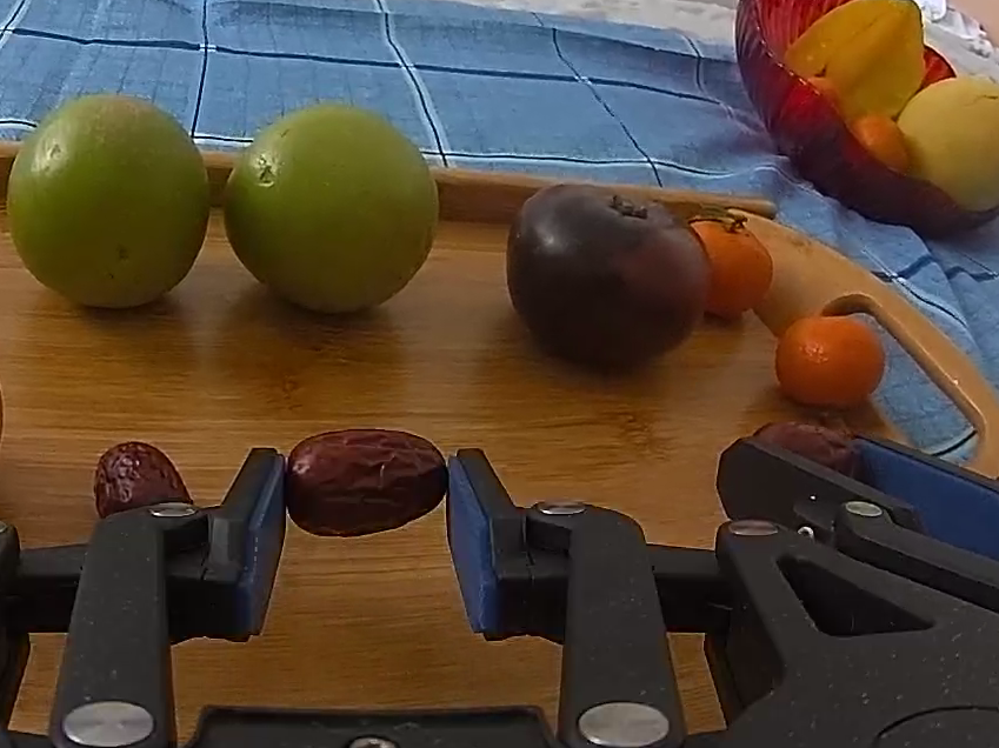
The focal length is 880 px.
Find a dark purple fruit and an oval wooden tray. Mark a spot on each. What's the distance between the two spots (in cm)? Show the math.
Dark purple fruit: at (607, 278), depth ≈ 24.1 cm
Oval wooden tray: at (214, 373), depth ≈ 23.1 cm
Offset in the image plane ≈ 11.1 cm
Depth offset = 24.1 − 23.1 = 1.0 cm
Total distance = √(offset in the image plane² + depth offset²) = √(11.1² + 1.0²) = 11.1 cm
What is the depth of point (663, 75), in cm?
53.6
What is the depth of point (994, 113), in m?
0.39
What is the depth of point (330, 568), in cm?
18.4
